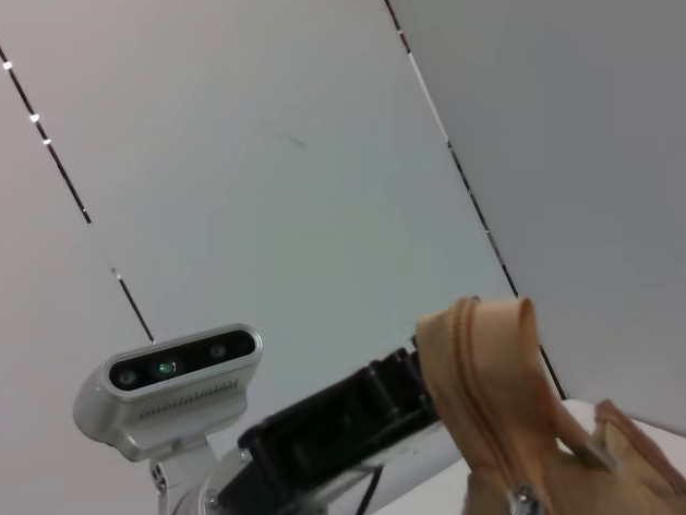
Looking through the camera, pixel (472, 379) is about 21.4 cm away.
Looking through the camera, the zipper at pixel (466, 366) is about 21.5 cm away.
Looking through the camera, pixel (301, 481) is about 24.5 cm away.
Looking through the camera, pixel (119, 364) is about 36.9 cm away.
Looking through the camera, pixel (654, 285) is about 60.8 cm away.
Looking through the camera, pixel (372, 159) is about 80.1 cm away.
